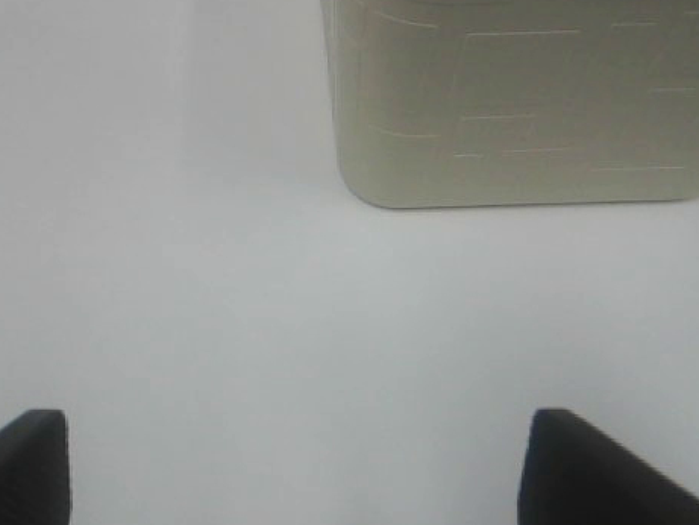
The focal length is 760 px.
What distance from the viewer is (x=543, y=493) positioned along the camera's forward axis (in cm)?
11.4

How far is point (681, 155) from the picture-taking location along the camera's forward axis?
39.4 cm

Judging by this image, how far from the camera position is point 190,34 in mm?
486

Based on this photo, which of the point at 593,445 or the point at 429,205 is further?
the point at 429,205

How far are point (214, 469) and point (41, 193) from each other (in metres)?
0.184

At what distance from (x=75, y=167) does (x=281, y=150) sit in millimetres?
117

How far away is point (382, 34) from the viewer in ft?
1.034

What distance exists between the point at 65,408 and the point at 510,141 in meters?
0.244

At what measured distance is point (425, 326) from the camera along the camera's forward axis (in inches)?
15.01

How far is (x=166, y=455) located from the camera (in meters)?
0.333

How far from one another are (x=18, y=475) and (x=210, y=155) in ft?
1.147

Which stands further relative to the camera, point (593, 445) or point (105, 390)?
point (105, 390)

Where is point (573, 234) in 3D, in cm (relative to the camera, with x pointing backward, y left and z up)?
(-42.2, -12.1, 1.5)

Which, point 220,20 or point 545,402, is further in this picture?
point 220,20

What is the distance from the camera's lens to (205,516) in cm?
32.0

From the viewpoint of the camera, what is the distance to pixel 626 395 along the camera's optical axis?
1.215 feet

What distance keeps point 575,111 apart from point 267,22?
0.229 meters

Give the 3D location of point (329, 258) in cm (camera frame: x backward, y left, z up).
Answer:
(-39.9, 1.0, 0.2)

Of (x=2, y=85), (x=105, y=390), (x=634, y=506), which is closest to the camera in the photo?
(x=634, y=506)

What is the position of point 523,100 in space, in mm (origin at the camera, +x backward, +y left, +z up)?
(-347, -77, 72)

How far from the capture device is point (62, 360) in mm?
353

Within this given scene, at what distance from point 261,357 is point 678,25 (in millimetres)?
227

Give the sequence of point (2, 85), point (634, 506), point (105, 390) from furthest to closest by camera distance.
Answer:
1. point (2, 85)
2. point (105, 390)
3. point (634, 506)
